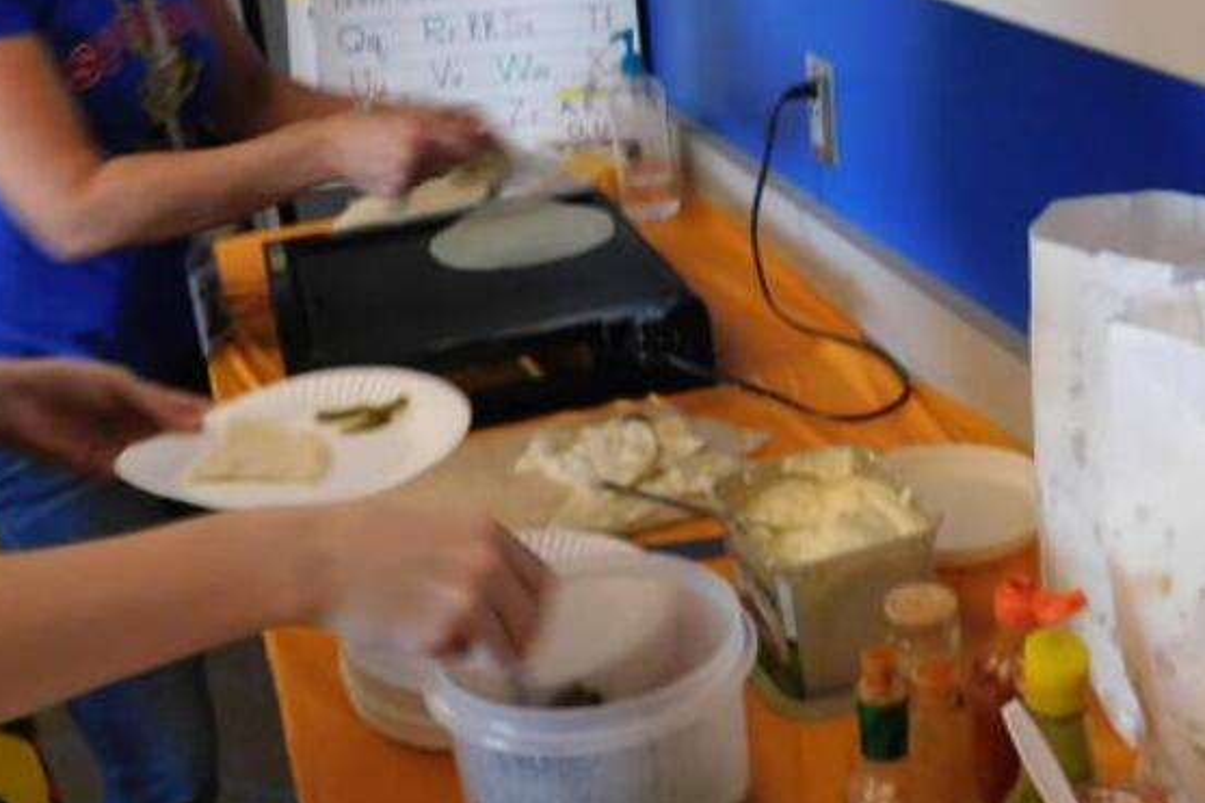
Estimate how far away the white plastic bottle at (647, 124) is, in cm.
211.9
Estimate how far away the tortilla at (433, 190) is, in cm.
195.8
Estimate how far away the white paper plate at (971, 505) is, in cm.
129.6
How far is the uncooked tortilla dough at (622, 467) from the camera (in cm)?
137.0
